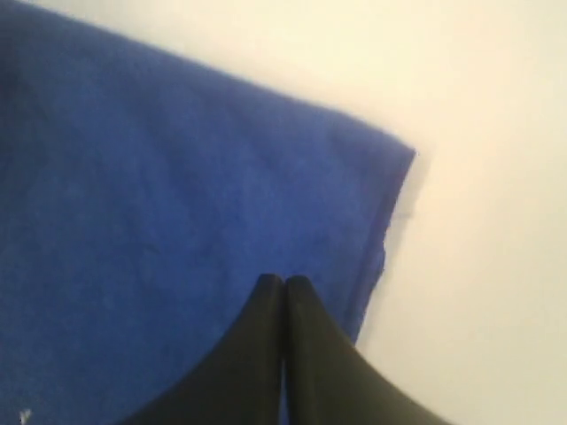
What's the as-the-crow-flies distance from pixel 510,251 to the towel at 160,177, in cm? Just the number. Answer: 14.0
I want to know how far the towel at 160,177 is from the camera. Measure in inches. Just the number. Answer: 6.7
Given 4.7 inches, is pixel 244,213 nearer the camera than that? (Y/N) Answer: N
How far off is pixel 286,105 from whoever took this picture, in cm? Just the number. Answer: 17.3
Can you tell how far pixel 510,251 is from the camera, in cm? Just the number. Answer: 17.3
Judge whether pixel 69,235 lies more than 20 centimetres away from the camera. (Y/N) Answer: N
